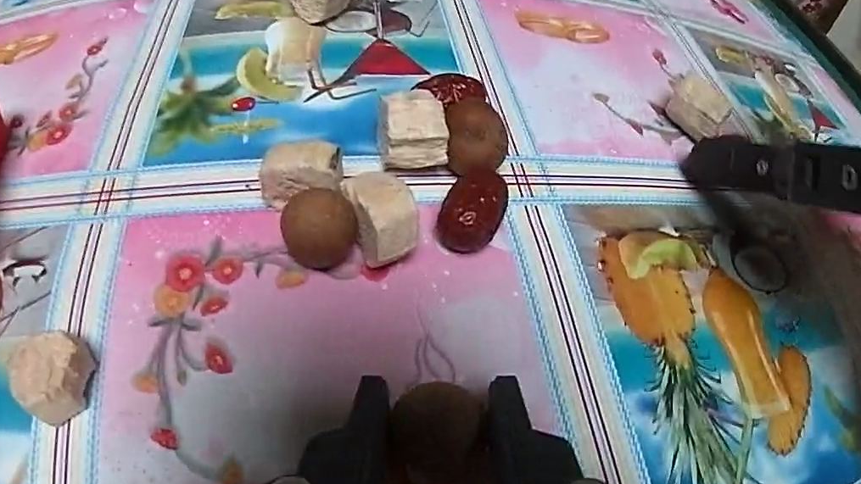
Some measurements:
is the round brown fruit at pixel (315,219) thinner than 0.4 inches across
no
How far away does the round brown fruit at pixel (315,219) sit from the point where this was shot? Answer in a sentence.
Seen from the camera, the round brown fruit at pixel (315,219) lies at a depth of 13.3 centimeters.
